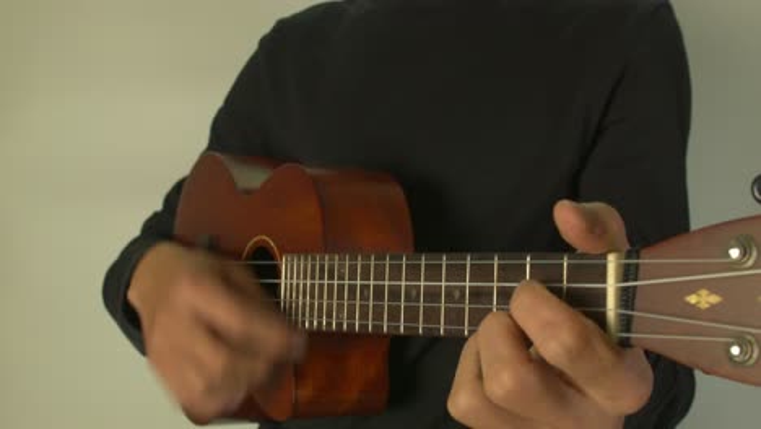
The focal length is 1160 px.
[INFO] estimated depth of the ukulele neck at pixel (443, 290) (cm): 69
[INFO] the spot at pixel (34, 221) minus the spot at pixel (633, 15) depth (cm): 41
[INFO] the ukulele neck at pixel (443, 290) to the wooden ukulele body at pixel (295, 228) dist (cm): 19
